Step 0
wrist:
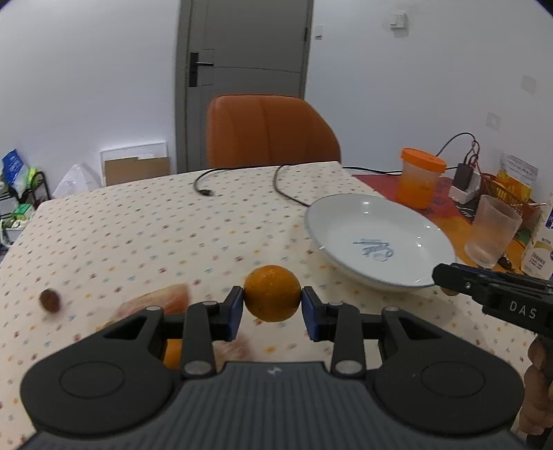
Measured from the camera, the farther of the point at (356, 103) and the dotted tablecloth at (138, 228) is the point at (356, 103).
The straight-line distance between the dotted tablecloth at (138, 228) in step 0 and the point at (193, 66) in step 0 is 143.9 centimeters.
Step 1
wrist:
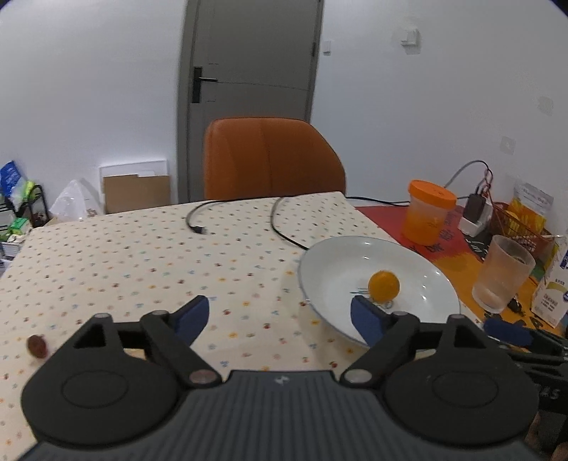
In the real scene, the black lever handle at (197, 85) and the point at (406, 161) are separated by 123.9 centimeters, point to point.
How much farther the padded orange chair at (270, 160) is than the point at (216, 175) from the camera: 16.7 centimeters.
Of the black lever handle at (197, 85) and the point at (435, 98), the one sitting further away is the black lever handle at (197, 85).
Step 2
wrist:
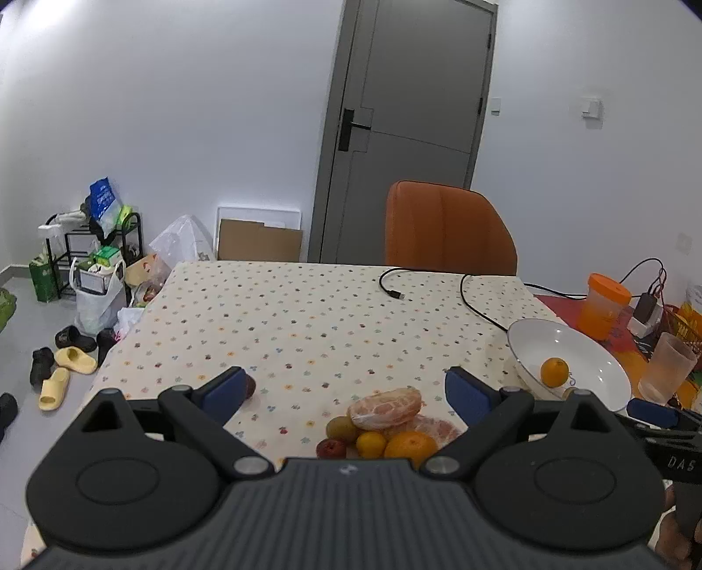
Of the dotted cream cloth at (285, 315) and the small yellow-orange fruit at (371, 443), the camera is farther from the dotted cream cloth.
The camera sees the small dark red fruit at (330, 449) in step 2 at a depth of 23.6 centimeters.
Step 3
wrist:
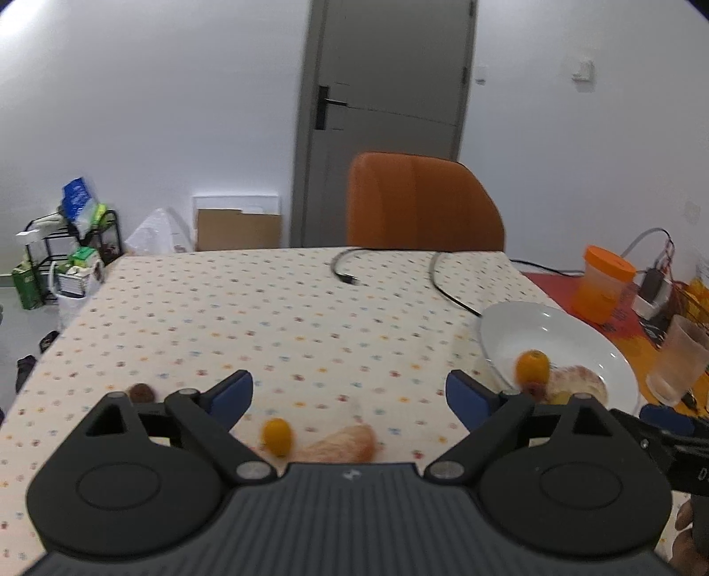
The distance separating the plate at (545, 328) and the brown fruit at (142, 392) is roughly 43.7 centimeters.
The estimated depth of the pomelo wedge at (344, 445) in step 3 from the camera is 21.0 centimeters.
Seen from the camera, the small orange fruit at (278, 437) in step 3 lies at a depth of 21.2 centimeters.
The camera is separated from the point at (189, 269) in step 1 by 33.2 centimeters.
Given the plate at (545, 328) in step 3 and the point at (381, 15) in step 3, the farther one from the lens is the point at (381, 15) in step 3.
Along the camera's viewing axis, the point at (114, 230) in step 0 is 31.9 centimeters out.
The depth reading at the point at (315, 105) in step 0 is 156.3 centimeters.
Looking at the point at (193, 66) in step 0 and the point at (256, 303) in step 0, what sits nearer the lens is the point at (256, 303) in step 0.
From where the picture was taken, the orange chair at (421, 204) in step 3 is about 74.8 centimeters away.
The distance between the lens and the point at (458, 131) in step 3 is 160.3 centimeters.
